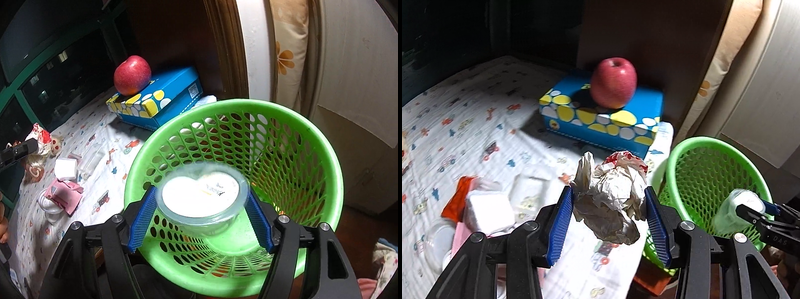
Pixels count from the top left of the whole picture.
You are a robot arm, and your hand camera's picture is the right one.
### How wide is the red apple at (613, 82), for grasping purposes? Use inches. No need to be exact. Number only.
3

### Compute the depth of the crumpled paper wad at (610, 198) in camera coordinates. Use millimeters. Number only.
106

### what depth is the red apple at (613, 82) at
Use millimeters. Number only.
286

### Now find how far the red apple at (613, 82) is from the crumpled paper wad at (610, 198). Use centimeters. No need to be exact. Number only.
22

